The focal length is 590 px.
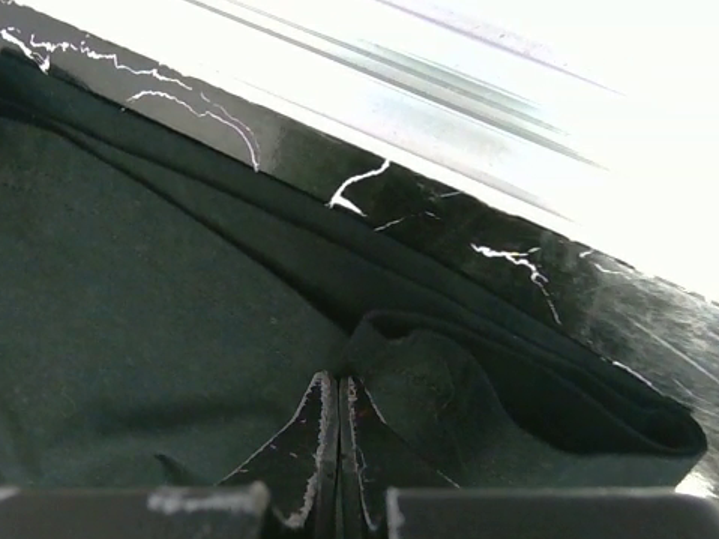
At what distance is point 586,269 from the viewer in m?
0.15

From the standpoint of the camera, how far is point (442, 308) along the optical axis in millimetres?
158

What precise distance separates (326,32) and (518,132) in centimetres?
5.4

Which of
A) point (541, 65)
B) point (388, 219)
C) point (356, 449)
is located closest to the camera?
point (356, 449)

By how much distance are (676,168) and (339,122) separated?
8.1 centimetres

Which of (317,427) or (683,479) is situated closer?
(317,427)

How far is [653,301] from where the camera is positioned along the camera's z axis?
14.4 centimetres

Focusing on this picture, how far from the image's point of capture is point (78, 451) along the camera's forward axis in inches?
8.27

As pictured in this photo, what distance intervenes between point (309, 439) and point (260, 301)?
7.8 centimetres

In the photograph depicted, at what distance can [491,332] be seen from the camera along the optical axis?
0.16m

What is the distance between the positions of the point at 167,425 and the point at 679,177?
16.9cm

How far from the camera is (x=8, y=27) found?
17.9 centimetres

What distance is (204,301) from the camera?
0.584 ft

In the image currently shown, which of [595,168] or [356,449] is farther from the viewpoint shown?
[595,168]

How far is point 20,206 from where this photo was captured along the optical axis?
7.13 inches

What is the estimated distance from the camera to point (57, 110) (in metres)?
0.18

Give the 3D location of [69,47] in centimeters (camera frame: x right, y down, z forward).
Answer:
(-8.5, -6.5, 17.4)

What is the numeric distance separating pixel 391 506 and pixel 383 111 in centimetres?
13.0

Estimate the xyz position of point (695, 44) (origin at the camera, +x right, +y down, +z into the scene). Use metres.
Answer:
(0.071, -0.047, 0.128)

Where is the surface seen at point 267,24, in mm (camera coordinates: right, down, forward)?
(-24, -62, 154)

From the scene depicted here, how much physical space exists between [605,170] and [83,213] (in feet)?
0.49

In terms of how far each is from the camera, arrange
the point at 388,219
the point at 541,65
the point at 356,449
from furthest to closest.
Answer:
the point at 388,219 → the point at 541,65 → the point at 356,449

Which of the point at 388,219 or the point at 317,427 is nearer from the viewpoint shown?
the point at 317,427
